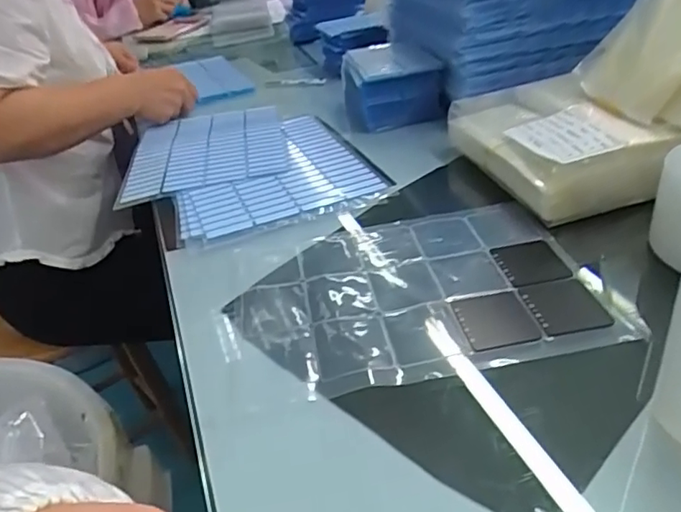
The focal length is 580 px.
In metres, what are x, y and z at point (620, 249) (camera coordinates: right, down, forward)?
(0.255, -0.006, 0.526)

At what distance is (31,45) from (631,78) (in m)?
0.684

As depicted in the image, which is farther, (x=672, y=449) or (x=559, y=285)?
(x=559, y=285)

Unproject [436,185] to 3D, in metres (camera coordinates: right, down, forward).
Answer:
(0.106, -0.078, 0.640)

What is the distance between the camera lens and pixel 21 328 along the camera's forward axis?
3.024 feet

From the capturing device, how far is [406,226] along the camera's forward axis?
0.526 metres

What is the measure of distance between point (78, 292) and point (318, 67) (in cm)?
54.0

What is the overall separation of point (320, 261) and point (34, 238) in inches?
21.12

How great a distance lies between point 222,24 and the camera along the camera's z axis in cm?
137.9

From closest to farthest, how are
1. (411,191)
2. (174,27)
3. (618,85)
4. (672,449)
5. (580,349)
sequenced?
(672,449) → (580,349) → (618,85) → (411,191) → (174,27)

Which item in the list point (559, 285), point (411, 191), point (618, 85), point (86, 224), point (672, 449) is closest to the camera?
point (672, 449)

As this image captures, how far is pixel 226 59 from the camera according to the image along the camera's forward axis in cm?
104.2

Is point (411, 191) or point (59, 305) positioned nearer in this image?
point (411, 191)

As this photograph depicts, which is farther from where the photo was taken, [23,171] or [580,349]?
[23,171]

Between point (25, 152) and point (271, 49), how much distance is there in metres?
0.621

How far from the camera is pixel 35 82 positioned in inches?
28.34

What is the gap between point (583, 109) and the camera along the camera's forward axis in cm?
55.4

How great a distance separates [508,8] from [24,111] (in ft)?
1.899

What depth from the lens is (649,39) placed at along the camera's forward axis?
49.1 centimetres

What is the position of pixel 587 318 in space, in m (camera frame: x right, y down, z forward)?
(0.173, 0.044, 0.405)

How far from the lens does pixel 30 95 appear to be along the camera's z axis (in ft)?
2.328

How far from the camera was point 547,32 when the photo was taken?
64.7cm

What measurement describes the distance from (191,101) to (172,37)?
57.1 cm
